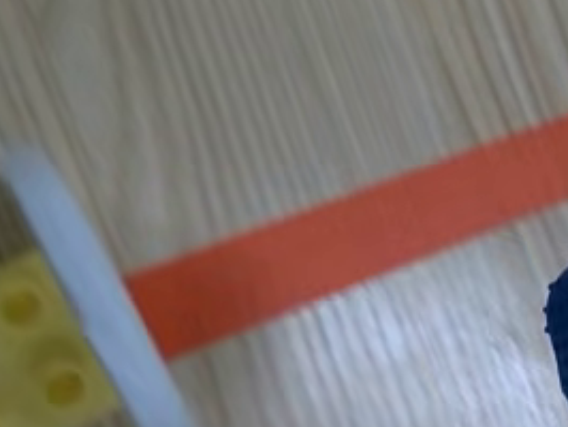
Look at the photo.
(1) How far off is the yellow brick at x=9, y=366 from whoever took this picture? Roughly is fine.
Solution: Approximately 16 centimetres.
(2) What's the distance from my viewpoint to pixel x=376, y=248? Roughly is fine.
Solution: 20 centimetres.
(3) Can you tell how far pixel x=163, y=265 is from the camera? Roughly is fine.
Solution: It's roughly 18 centimetres from the lens.
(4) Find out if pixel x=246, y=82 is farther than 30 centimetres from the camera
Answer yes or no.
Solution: No
